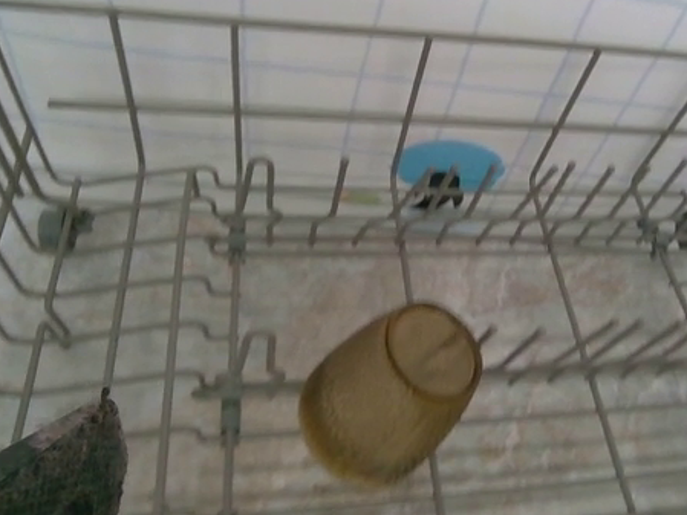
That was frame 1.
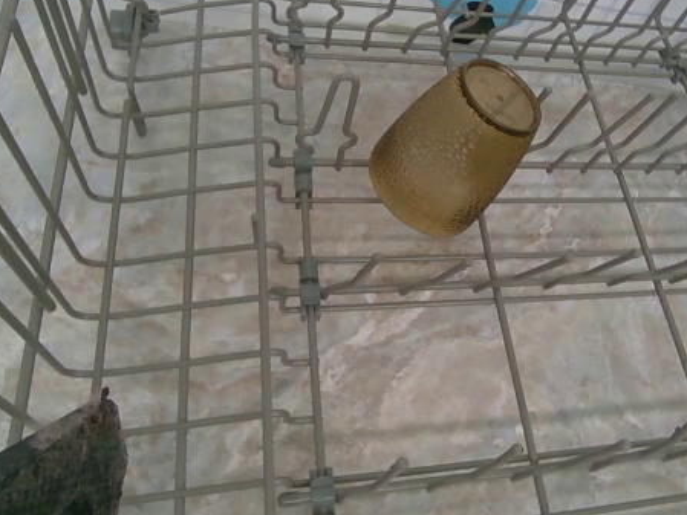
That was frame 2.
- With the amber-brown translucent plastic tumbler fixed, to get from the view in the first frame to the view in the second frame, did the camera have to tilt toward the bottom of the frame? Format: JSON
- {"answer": "yes"}
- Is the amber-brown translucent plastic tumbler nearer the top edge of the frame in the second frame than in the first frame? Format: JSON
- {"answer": "yes"}
